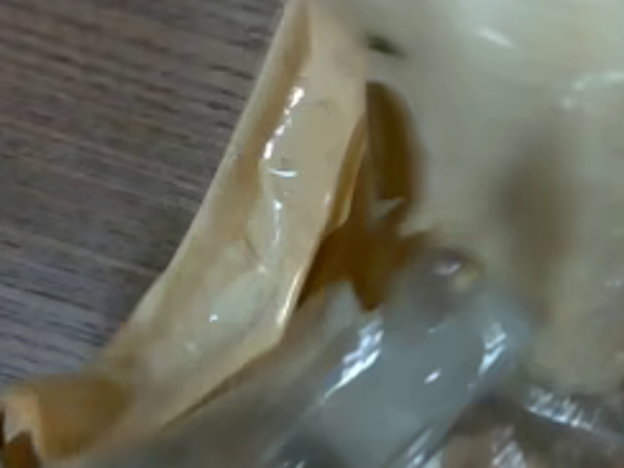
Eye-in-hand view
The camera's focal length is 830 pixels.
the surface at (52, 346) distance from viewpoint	13 centimeters
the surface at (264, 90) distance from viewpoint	10 centimeters
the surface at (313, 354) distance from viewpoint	10 centimeters
